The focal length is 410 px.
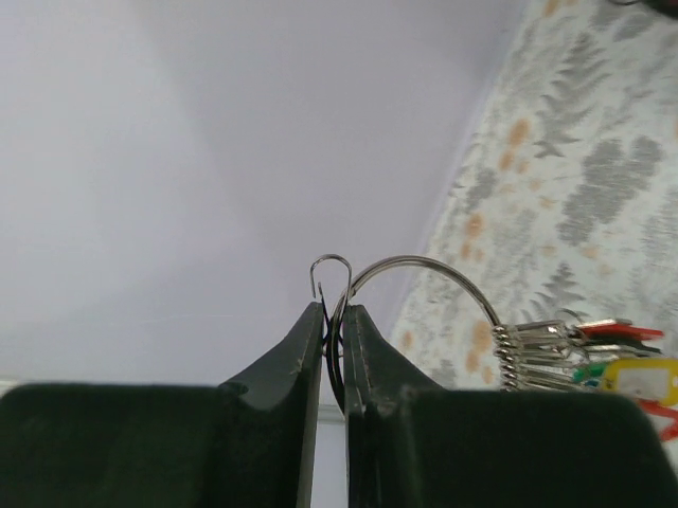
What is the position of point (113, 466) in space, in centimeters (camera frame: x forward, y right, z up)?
(3.0, -1.7, -1.5)

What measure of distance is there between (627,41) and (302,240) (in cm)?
53.2

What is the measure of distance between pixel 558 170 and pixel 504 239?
0.11 m

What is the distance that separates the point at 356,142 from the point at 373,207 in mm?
123

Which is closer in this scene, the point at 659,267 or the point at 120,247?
the point at 659,267

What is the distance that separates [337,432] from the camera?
0.92 meters

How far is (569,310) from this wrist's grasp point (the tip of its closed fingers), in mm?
386

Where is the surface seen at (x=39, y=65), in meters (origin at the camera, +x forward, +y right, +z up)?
(0.554, -0.411, 0.265)

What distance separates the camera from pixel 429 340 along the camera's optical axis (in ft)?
2.30

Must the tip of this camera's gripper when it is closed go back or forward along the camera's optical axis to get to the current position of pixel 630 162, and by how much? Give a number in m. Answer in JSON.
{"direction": "forward", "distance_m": 0.256}

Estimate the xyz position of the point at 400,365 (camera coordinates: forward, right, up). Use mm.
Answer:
(87, 13, -22)

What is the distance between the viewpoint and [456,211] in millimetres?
696

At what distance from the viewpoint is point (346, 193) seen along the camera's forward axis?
0.73 m

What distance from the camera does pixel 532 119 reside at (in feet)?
1.83

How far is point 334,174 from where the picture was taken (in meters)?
0.71

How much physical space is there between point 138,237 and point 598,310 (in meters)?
0.67

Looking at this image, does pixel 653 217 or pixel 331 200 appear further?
pixel 331 200

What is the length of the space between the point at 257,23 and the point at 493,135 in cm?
38.8

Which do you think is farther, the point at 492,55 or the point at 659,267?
the point at 492,55

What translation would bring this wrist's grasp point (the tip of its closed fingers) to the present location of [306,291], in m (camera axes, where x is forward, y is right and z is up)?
(0.654, -0.064, -0.043)

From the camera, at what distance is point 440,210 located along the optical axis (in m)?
0.75

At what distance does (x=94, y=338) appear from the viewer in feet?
2.48

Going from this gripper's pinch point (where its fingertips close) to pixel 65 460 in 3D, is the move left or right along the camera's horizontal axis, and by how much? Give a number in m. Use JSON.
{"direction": "left", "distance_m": 0.016}

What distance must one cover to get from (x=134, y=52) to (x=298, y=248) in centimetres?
39.1

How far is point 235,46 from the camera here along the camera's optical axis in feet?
1.95

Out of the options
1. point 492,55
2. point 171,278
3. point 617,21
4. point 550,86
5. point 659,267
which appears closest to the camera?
point 659,267

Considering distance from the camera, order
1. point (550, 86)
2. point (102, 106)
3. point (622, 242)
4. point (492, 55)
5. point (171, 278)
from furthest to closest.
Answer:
point (171, 278) > point (492, 55) > point (102, 106) > point (550, 86) > point (622, 242)
